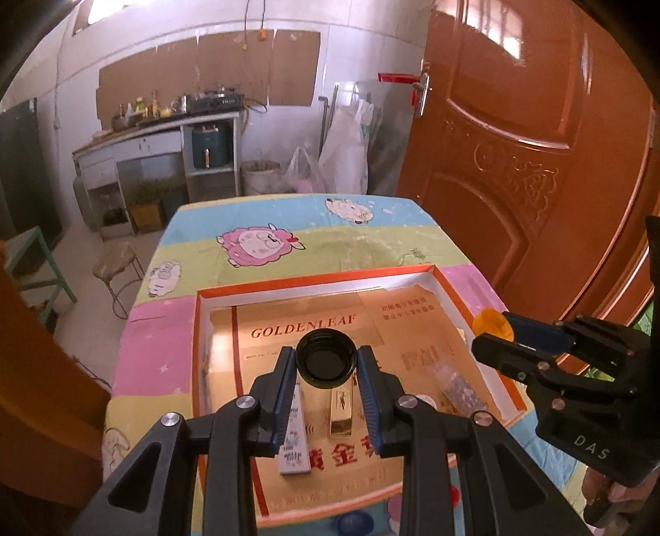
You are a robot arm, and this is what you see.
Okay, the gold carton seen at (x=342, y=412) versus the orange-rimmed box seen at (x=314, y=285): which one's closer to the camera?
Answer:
the gold carton
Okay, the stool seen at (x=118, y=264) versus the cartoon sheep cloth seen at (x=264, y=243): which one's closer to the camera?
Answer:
the cartoon sheep cloth
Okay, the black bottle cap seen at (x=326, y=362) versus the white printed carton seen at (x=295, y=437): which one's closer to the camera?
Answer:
the black bottle cap
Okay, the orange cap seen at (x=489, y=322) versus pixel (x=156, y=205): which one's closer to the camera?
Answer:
the orange cap seen at (x=489, y=322)
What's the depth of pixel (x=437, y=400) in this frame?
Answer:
21.7 cm
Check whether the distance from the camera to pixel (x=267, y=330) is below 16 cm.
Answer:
no
